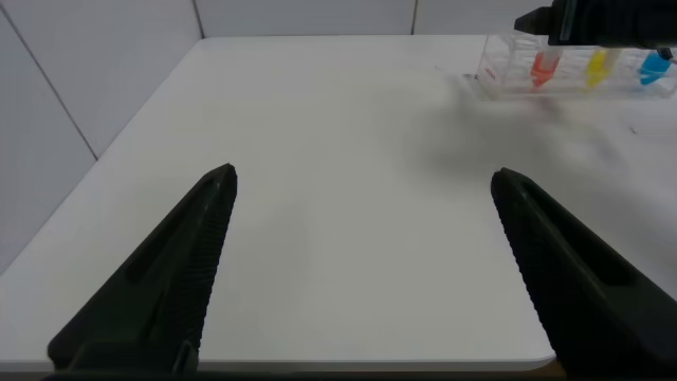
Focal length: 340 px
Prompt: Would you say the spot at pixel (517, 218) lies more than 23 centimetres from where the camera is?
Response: No

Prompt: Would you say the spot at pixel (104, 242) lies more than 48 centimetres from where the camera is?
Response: No

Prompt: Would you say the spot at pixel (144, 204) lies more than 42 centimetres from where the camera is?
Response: No

